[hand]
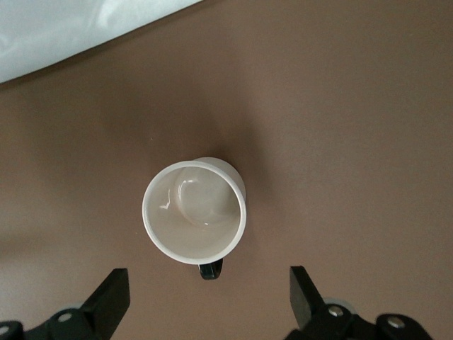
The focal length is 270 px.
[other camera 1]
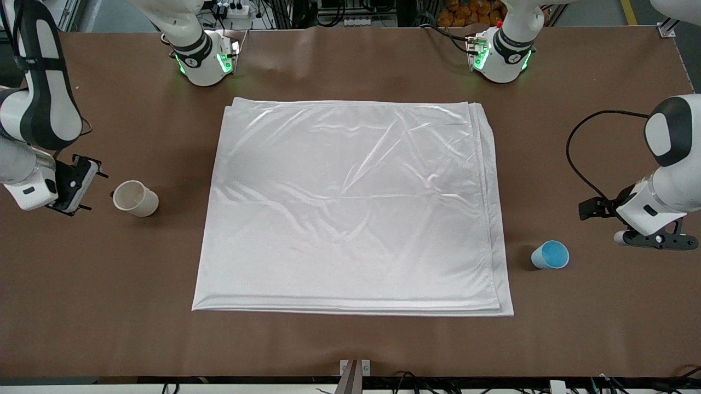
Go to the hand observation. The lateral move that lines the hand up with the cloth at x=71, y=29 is 16.9 centimeters to the left.
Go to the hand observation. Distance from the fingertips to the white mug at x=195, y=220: 16.7 centimeters.
